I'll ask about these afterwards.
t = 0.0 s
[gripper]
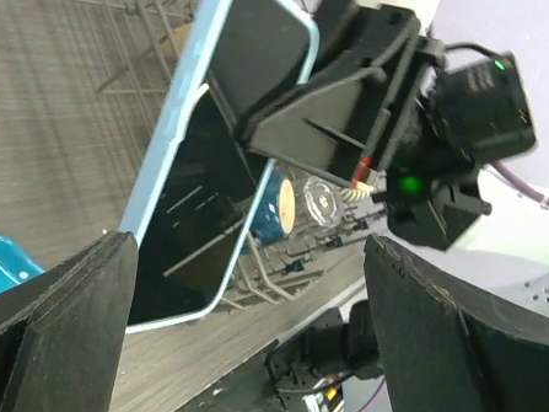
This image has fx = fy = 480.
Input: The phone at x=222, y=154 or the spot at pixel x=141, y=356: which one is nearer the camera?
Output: the phone at x=222, y=154
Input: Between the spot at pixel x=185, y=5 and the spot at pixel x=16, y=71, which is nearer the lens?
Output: the spot at pixel x=16, y=71
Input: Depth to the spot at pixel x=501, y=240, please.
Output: 39.5cm
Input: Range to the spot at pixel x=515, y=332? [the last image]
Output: 7.4cm
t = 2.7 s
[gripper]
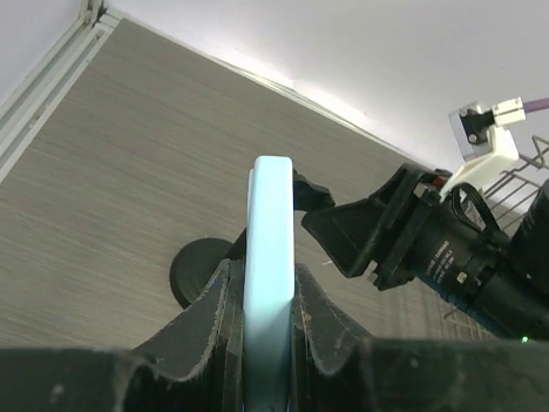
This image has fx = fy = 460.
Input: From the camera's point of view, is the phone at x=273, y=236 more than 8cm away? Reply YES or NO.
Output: YES
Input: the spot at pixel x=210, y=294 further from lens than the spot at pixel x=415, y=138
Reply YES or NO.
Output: NO
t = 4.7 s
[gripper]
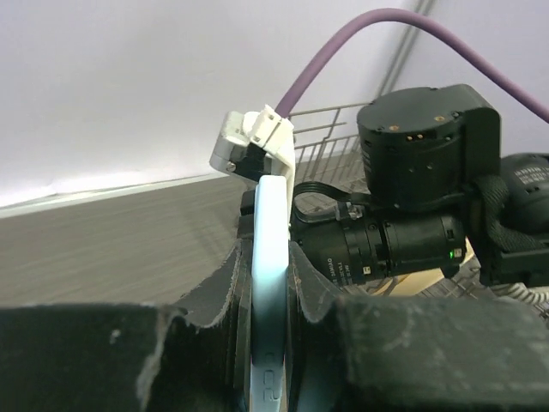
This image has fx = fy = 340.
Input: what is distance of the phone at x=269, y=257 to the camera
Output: 10.8cm
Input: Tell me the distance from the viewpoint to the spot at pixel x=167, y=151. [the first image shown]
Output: 17.6cm
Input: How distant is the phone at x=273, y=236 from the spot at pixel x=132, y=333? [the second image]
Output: 41.5cm
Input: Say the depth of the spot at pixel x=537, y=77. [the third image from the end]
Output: 74.6cm
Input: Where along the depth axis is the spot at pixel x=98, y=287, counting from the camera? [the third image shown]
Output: 48.8cm
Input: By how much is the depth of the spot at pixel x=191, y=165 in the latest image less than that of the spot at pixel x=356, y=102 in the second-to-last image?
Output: 14.9cm
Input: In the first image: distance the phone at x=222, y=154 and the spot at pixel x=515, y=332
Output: 14.9cm
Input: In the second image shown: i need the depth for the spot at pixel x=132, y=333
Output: 48.4cm
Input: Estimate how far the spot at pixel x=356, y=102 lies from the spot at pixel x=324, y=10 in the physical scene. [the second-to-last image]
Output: 19.2cm
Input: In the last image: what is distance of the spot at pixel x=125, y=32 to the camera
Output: 50.5cm
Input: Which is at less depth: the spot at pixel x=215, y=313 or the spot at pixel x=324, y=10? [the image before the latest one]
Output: the spot at pixel x=215, y=313
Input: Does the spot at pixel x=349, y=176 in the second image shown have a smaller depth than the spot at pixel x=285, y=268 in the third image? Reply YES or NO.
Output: NO
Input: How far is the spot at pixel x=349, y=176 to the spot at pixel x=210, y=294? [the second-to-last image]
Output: 71.2cm
